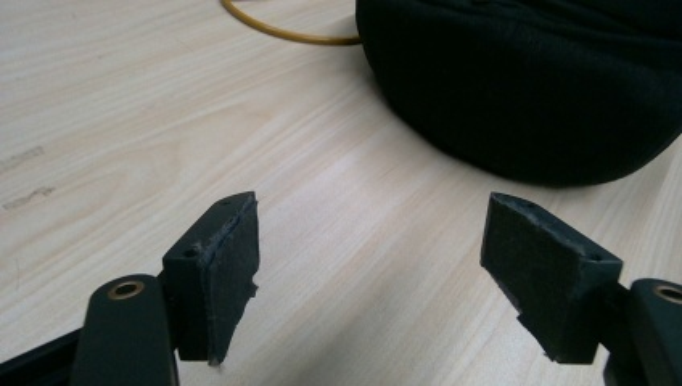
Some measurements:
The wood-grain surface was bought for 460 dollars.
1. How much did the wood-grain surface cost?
The wood-grain surface cost 460 dollars.
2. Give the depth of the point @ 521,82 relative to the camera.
17.4 centimeters.
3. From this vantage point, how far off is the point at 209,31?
25.8 centimeters.
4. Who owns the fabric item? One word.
Unknown
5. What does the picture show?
Two dark gripper fingers are open over a pale wood-grain surface, with a dark rounded fabric object and part of a thin yellowish curved item beyond them.
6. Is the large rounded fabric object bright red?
No, the large rounded fabric object is black.
